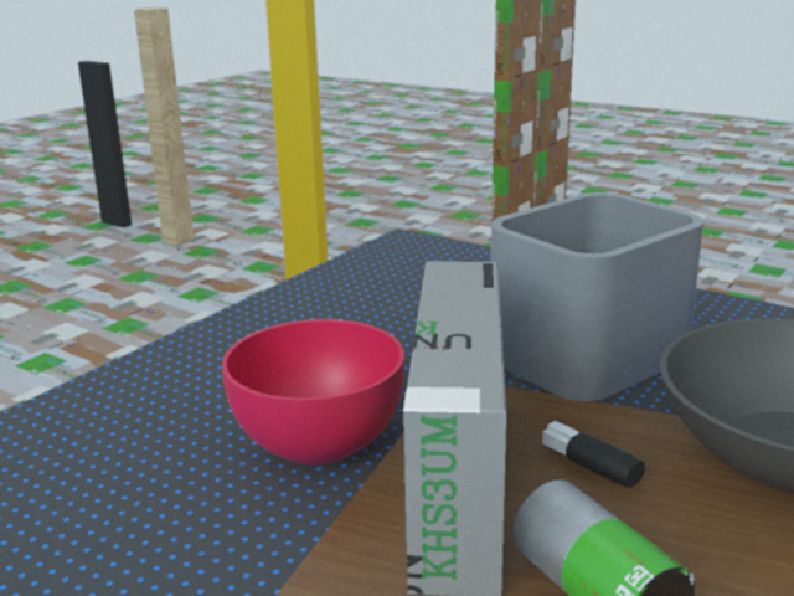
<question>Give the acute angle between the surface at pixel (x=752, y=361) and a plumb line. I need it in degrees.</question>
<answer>36 deg.</answer>
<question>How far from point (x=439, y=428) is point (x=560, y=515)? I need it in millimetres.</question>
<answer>61 millimetres.</answer>
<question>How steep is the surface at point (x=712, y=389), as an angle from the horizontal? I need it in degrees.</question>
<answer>46 deg.</answer>
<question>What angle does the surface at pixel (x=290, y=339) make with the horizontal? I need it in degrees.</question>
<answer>87 deg.</answer>
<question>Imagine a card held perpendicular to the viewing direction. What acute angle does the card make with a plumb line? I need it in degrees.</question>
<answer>23 deg.</answer>
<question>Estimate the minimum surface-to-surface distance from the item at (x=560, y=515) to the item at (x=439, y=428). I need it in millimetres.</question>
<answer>4 millimetres.</answer>
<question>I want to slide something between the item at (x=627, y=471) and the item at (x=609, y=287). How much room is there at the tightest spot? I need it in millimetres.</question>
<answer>42 millimetres.</answer>
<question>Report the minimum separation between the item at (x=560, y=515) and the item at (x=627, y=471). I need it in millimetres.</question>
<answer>42 millimetres.</answer>
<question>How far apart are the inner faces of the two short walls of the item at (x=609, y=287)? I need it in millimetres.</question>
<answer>91 millimetres.</answer>
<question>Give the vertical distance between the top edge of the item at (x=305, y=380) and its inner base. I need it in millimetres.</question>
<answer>43 millimetres.</answer>
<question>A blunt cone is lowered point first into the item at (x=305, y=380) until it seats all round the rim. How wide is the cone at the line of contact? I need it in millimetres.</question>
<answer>80 millimetres.</answer>
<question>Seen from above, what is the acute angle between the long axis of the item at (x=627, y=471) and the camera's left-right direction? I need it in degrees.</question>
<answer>49 deg.</answer>
